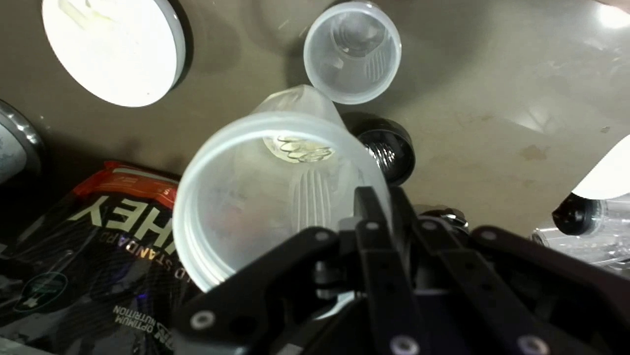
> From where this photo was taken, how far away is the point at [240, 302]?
about 9.0 cm
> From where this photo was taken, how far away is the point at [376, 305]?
about 8.2 cm
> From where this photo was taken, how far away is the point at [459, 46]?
about 43.6 cm
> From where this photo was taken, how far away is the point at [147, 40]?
about 42.2 cm
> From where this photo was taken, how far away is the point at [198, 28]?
about 47.3 cm
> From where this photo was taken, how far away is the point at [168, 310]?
about 43.8 cm
